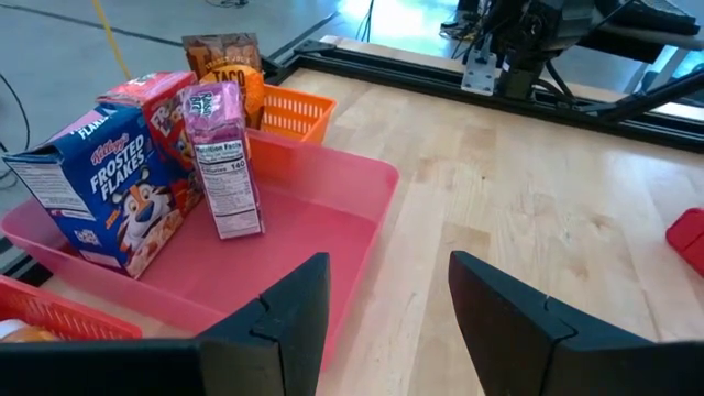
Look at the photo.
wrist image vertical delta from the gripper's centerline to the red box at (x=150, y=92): 0.041 meters up
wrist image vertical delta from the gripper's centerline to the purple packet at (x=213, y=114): 0.027 meters up
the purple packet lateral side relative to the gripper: left
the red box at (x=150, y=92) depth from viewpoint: 0.275 meters
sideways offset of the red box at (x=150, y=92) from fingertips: 0.170 meters to the left
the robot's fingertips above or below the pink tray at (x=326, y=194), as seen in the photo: below
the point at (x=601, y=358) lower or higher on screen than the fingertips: lower
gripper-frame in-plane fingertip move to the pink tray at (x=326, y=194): 0.041 meters to the left and 0.064 meters down
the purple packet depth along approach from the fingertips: 0.167 meters
